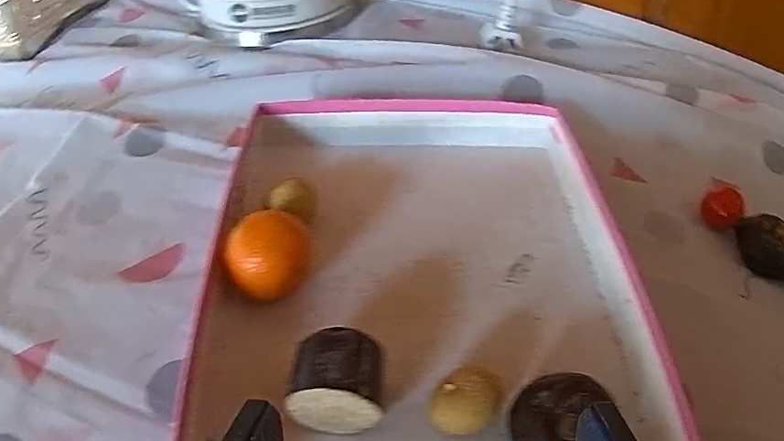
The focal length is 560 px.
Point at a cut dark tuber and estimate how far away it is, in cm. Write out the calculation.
Location: (338, 381)
Edges: (289, 380), (383, 381)
Apparent span = sqrt((383 - 289)^2 + (381 - 380)^2) = 94 px
True span ≈ 3.4 cm
Depth = focal length * true span / apparent span = 560 * 3.4 / 94 = 20.3 cm
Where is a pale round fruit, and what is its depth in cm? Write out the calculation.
Location: (465, 402)
Edges: (449, 434), (482, 369)
Apparent span = sqrt((482 - 449)^2 + (434 - 369)^2) = 73 px
True span ≈ 2.8 cm
Depth = focal length * true span / apparent span = 560 * 2.8 / 73 = 21.5 cm
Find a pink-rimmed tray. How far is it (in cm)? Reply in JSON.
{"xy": [523, 233], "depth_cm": 29.7}
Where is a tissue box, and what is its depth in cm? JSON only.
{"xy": [27, 1], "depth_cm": 40.9}
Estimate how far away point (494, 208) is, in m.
0.310
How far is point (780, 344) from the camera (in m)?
0.268
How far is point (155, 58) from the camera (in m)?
0.409
